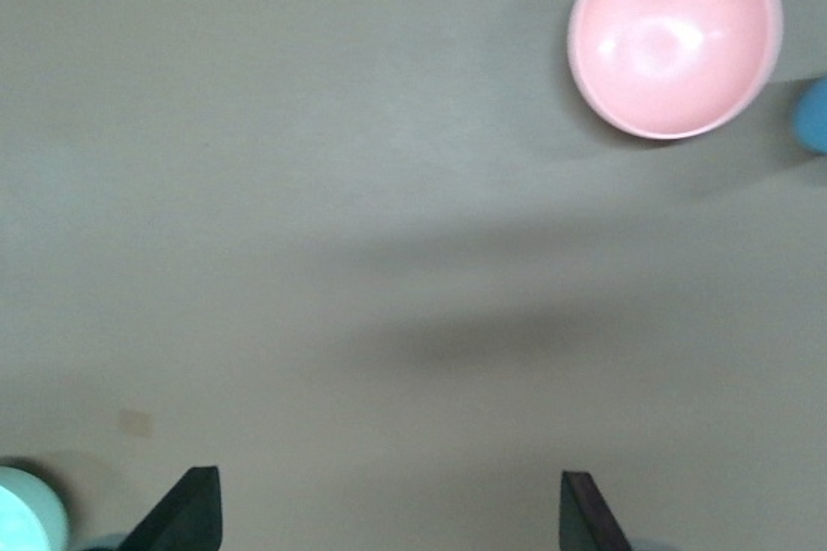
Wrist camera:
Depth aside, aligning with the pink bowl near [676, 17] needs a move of 19.2 centimeters right and 21.6 centimeters up.
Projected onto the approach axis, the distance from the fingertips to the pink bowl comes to 28.3 centimeters.
